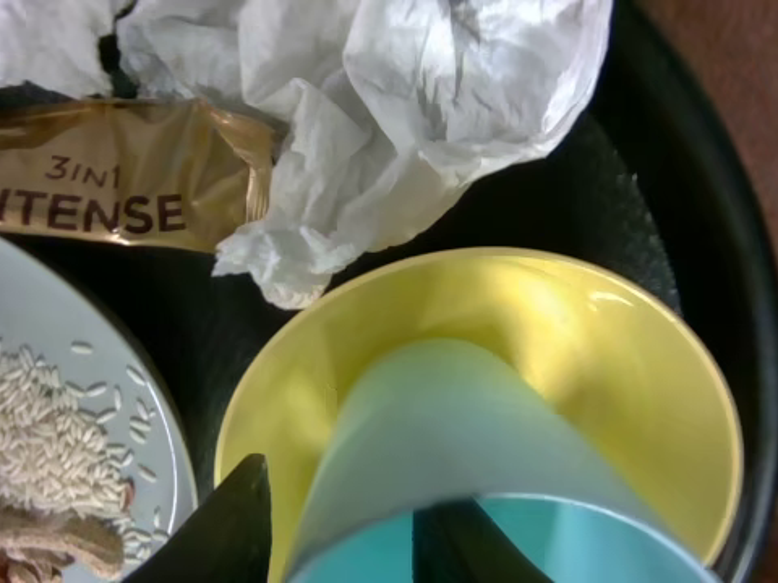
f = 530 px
To move the gold-brown wrapper away from the middle of the image, do I slide it left or right?
(A) left
(B) right
Answer:
(A)
Pushing the gold-brown wrapper from its left side in the image, would it travel toward the edge or the middle of the photo?
(A) the edge
(B) the middle
Answer:
(B)
